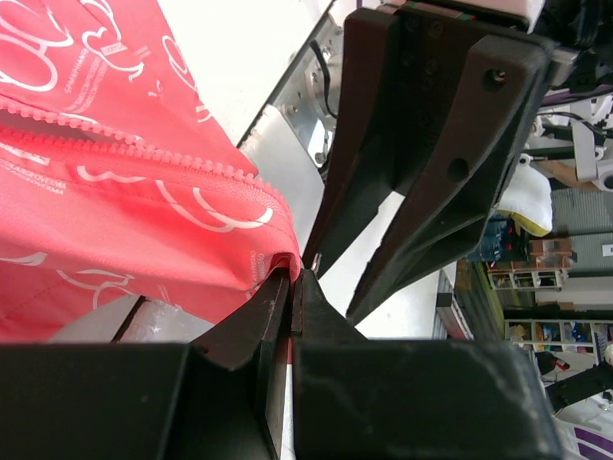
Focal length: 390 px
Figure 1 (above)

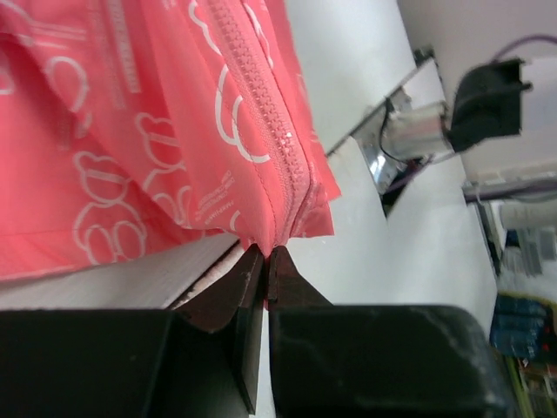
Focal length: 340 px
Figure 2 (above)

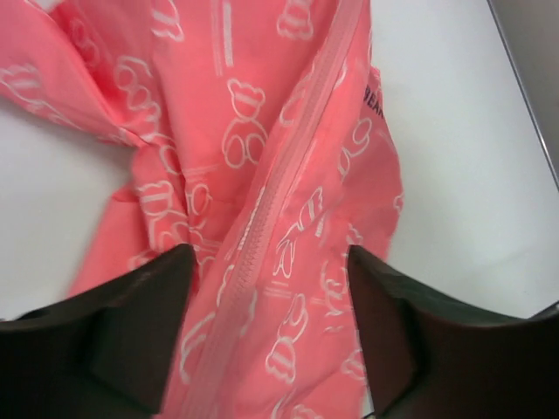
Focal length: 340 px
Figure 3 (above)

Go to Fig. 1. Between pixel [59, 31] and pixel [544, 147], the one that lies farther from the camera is pixel [544, 147].
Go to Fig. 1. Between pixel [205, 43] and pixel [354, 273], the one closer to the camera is pixel [205, 43].
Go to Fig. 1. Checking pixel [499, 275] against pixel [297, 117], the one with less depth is pixel [297, 117].
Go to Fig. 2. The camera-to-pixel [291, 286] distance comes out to 4 in.
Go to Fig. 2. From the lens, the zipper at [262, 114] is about 5 in away.
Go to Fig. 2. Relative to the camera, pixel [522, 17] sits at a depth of 23 in.
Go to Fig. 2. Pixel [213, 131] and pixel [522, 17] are 28 in apart.
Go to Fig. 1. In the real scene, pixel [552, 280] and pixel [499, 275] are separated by 26 in, point to point.
